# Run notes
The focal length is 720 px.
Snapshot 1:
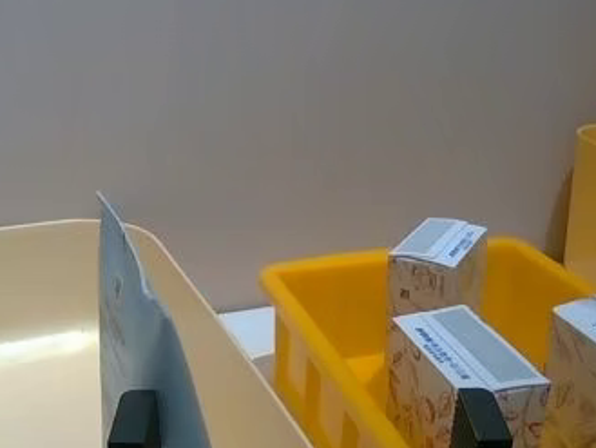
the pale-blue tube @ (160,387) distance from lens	182 mm
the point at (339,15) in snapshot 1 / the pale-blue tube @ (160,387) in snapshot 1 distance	335 mm
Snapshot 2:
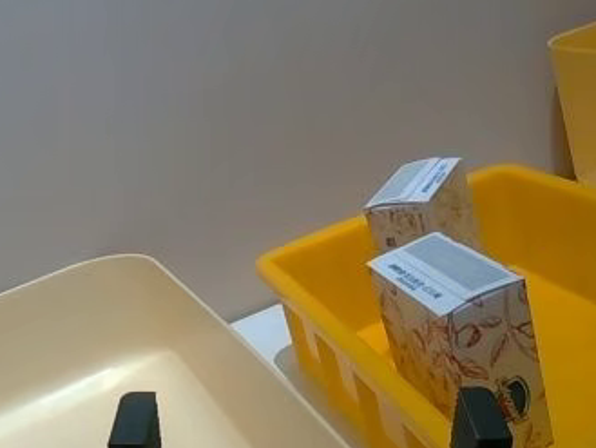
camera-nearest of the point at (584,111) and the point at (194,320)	The point at (194,320)
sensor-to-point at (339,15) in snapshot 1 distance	462 mm
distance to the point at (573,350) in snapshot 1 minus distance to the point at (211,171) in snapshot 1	-164 mm
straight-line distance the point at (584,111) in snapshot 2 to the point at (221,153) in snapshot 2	262 mm
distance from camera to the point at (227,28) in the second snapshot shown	461 mm
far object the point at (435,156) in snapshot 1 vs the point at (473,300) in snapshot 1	The point at (435,156) in snapshot 1
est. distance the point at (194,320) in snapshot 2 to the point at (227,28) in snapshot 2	192 mm
